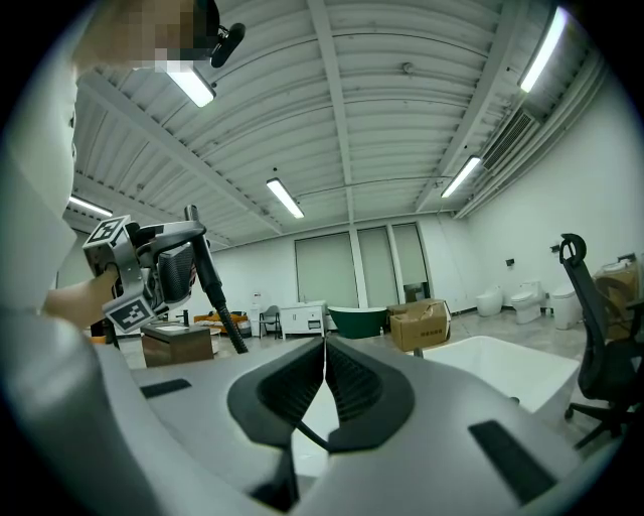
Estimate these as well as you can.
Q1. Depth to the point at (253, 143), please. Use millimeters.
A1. 1579

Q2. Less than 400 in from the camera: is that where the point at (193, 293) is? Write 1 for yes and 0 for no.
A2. 1

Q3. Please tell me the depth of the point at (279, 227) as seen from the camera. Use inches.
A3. 152

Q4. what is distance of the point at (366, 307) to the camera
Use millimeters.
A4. 3557

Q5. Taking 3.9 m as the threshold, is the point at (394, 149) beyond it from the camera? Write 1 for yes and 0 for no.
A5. 0

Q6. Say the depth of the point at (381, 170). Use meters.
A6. 2.34

